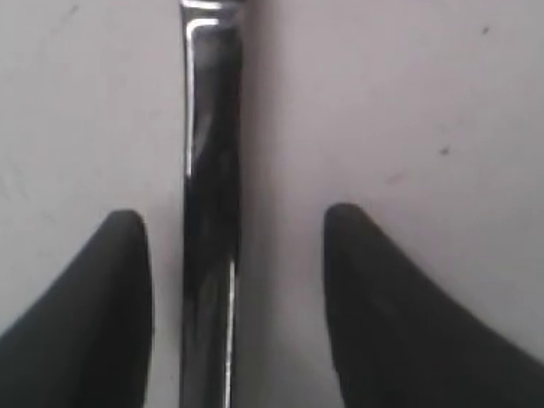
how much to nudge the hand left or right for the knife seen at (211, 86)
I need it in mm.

Left by 1mm.

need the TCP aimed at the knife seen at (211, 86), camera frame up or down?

Up.

